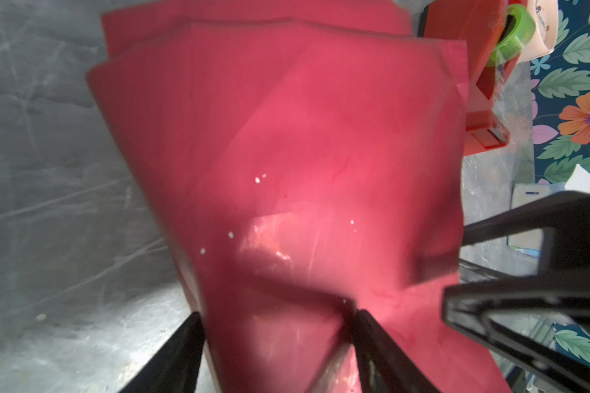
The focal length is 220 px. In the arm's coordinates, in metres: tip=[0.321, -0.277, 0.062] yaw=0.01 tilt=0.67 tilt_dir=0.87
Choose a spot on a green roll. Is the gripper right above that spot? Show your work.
Green roll: at (520, 27)
Going straight down, the gripper lands at: (280, 324)
Error right in the picture ~ 0.213 m
Error up in the picture ~ 0.182 m
Picture right, in the arm's axes = (cos(yaw), sin(yaw)) = (cos(0.01), sin(0.01)) = (1.000, 0.010)
Picture up, in the arm's axes = (-sin(yaw), cos(yaw)) = (-0.010, 1.000)
Move = error right * picture right + error up * picture up = 0.213 * (1.000, 0.010) + 0.182 * (-0.010, 1.000) = (0.211, 0.184) m
Target = tip + move = (0.321, -0.277) + (0.211, 0.184) = (0.532, -0.093) m
Distance to move = sqrt(0.211**2 + 0.184**2) = 0.280 m
Lined up (within 0.02 m)? 0.280 >= 0.02, so no
